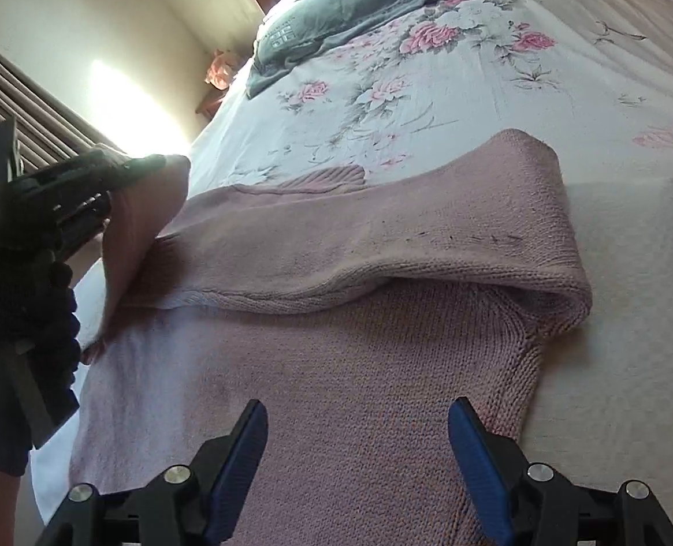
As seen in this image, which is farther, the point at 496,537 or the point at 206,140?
the point at 206,140

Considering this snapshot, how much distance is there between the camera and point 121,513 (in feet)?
0.19

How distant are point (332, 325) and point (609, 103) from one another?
47.6 cm

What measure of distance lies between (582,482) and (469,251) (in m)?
0.11

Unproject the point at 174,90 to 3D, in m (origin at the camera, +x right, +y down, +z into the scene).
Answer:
(-0.830, -0.946, 1.504)

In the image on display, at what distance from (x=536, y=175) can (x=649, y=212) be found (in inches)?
2.83

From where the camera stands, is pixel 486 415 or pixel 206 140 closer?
pixel 486 415

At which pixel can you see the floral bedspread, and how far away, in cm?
(647, 265), 12.3 cm

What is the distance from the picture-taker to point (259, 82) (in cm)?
89.0

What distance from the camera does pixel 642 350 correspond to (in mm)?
104

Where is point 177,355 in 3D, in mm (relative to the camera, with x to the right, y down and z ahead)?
(-130, 64, 261)

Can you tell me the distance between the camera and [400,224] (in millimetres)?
199

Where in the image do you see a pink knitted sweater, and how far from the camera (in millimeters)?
(335, 381), 170 millimeters

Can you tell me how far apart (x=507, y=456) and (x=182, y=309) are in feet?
0.93

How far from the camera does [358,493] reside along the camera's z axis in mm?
125

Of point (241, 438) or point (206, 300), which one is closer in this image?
point (241, 438)

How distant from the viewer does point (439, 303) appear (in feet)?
0.53

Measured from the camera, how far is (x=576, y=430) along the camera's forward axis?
10.1 cm

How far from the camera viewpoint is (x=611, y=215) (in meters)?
0.15
